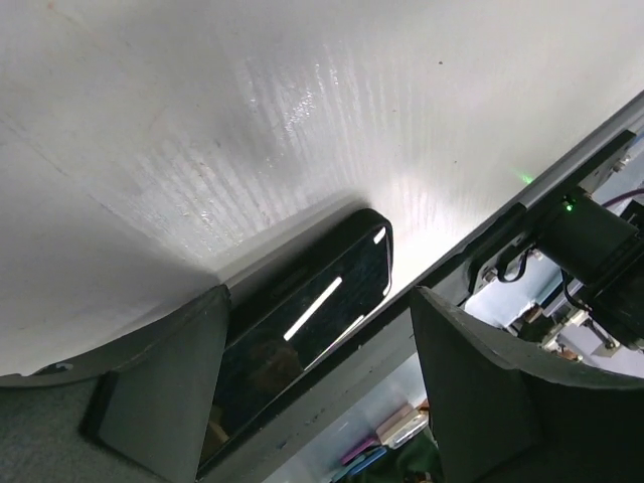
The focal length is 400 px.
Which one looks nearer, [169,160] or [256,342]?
[169,160]

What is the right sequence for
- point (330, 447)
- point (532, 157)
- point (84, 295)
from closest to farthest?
point (84, 295), point (532, 157), point (330, 447)

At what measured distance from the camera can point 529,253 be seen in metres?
0.379

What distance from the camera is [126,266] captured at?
0.112m

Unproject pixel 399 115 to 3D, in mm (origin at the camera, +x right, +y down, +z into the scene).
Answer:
(27, -47, 141)

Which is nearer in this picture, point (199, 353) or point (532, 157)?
point (199, 353)

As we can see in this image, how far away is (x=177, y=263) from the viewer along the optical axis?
0.405 feet

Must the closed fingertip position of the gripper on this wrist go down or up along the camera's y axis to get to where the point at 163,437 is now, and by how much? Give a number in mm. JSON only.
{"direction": "down", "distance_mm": 26}

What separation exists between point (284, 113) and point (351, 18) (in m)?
0.030

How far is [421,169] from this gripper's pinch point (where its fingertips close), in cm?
7.5

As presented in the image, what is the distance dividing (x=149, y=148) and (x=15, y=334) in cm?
6.4

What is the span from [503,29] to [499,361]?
12.7cm

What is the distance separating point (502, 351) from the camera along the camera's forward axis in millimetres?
84

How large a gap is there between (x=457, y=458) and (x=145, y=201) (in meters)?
0.104

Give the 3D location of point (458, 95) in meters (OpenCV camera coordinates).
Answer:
(0.053, -0.061, 0.156)

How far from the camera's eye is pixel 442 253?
0.279m

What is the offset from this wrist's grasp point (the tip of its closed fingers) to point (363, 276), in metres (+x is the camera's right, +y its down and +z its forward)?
(0.020, -0.004, 0.037)

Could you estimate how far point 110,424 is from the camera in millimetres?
67

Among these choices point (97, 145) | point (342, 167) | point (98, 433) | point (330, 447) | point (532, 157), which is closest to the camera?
point (98, 433)

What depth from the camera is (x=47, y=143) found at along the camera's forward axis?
78 millimetres

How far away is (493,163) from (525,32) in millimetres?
82

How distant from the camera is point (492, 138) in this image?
0.666 ft

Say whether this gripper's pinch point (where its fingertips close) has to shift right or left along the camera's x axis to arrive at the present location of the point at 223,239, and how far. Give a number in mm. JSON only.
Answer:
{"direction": "left", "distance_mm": 31}

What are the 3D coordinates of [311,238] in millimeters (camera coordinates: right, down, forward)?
(-5, -3, 162)

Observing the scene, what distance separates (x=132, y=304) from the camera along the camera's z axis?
12.4 cm

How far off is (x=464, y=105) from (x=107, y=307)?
153 millimetres
